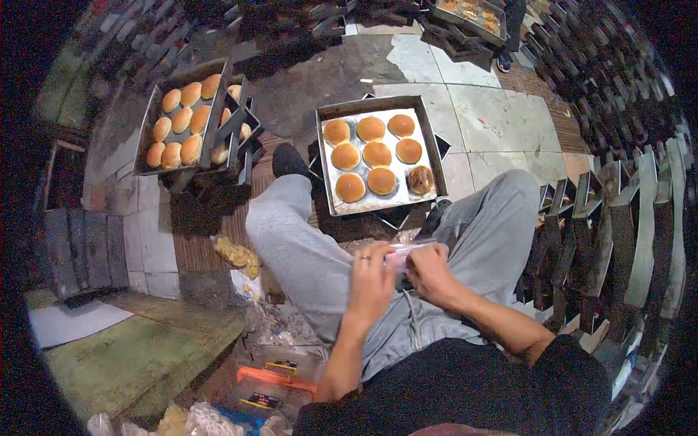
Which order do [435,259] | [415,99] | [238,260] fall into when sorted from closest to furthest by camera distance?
[435,259] < [415,99] < [238,260]

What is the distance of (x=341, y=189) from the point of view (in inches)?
30.67

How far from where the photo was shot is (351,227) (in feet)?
2.839

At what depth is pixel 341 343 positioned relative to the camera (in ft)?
1.212

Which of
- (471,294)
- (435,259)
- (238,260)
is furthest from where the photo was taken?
(238,260)

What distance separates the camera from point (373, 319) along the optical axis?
1.214 feet

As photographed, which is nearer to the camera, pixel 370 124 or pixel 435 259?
pixel 435 259

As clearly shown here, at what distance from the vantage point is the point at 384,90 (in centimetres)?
93.3

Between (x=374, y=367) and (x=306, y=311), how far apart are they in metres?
0.184

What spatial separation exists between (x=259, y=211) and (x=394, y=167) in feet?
1.740

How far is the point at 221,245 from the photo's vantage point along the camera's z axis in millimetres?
856

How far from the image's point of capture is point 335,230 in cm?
86.8

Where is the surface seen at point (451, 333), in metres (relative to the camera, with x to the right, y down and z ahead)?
(0.183, 0.223, 0.371)

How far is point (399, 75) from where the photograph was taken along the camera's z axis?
920 millimetres

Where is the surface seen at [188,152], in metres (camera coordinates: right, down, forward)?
(-0.539, -0.213, 0.535)

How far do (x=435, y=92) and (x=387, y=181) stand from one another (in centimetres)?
58.0

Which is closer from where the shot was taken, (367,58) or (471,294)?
(471,294)

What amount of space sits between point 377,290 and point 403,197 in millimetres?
479

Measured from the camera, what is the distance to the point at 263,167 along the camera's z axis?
34.74 inches

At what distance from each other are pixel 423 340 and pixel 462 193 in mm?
718

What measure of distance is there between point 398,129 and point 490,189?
1.375 ft

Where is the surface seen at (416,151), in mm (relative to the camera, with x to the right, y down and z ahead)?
(214, -251, 785)
